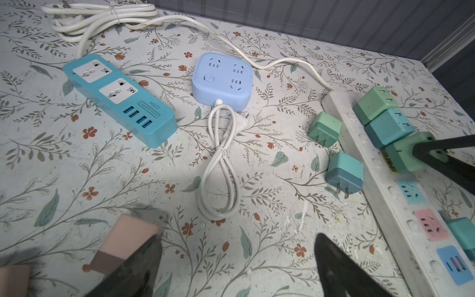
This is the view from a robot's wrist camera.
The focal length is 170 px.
If the turquoise power strip at (132, 106)'s image x-coordinate (increasing rightward) were mistakenly reported using the free pink socket's, would the value be too small or too large?
Too large
Suppose I flip the picture like a mirror. Where does the turquoise power strip at (132, 106) land relative to the free pink socket: right or left?
Right
A caption banner slides in from one edge of the photo. From which edge, bottom or top, must it come to cover the turquoise power strip at (132, 106) before the free pink socket?
Top
Imagine wiping the image blank with a sideways stroke beginning at the left border. Does the pale blue square socket block at (391, 126) vanish ahead of the centre point?
No
Would cropping away the right half of the photo leave the white power strip at (431, 281) in it?
No
